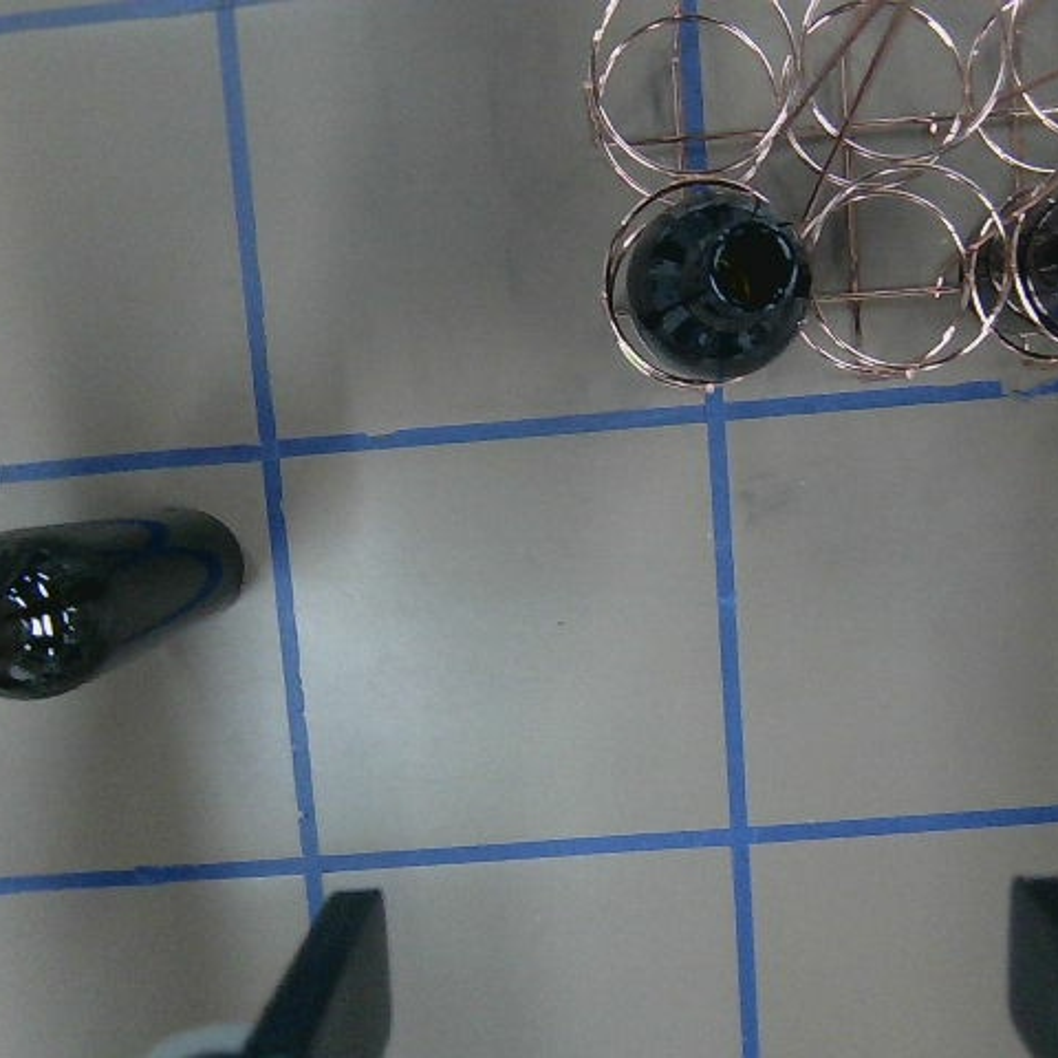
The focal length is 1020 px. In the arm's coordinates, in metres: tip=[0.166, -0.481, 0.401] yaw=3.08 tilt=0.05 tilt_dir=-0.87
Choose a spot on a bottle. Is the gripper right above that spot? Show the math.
Bottle: pixel (34, 611)
Where the gripper would land: (667, 595)
Error right in the picture ≈ -0.248 m
Error up in the picture ≈ 0.018 m
Picture right, in the arm's axes = (cos(yaw), sin(yaw)) = (cos(3.08), sin(3.08)) = (-0.998, 0.062)
Picture up, in the arm's axes = (-sin(yaw), cos(yaw)) = (-0.062, -0.998)
Move = error right × picture right + error up × picture up = -0.248 × (-0.998, 0.062) + 0.018 × (-0.062, -0.998) = (0.246, -0.033) m
Target = tip + move = (0.166, -0.481) + (0.246, -0.033) = (0.412, -0.514) m
Distance to move = √(0.246² + (-0.033)²) = 0.248 m
Lined up (within 0.02 m)? 0.248 ≥ 0.02, so no
